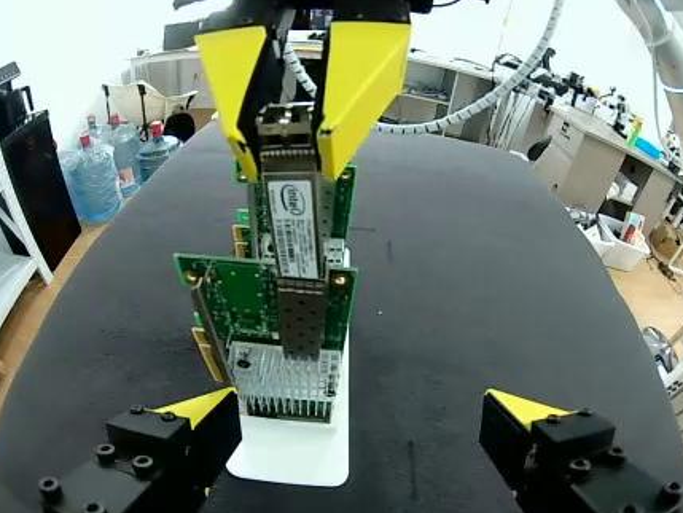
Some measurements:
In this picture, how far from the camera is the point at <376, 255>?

353 millimetres.

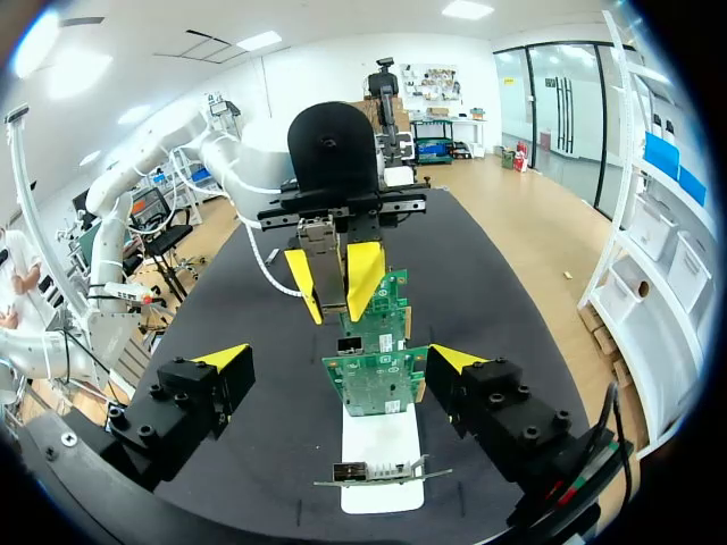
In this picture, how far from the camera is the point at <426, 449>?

182 millimetres.

